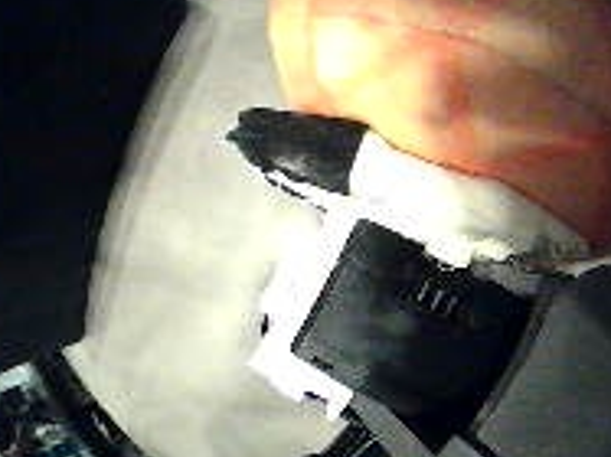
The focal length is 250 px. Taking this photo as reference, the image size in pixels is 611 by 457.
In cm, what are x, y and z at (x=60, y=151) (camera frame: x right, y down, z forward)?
(-14.4, -4.8, 9.7)

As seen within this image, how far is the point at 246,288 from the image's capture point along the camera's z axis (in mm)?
123

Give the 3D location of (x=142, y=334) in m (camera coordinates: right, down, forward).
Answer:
(-0.132, 0.090, 0.165)

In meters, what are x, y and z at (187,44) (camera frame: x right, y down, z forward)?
(-0.068, -0.116, 0.118)

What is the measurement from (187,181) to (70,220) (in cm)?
10.8

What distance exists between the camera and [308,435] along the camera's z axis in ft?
0.396

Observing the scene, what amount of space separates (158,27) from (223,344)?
199 mm

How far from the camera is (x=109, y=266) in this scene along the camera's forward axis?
6.75 inches

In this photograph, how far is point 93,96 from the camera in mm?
97

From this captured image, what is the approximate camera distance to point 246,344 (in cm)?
12.7

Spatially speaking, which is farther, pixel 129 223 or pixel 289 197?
pixel 129 223

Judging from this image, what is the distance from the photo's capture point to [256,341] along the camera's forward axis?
0.124 metres

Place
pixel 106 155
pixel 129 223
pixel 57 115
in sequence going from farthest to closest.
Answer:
pixel 129 223, pixel 106 155, pixel 57 115

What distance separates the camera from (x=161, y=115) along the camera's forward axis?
130 millimetres

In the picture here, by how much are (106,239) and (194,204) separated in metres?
0.117

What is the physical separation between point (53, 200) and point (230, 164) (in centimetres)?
12.9

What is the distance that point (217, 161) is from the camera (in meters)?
0.120

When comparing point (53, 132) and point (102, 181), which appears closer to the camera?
point (53, 132)

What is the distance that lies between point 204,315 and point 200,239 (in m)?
0.047

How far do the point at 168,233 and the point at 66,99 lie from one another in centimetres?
10.2

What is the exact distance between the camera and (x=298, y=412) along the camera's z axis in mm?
121

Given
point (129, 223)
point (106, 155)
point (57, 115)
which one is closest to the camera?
point (57, 115)

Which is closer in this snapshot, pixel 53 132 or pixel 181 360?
pixel 53 132
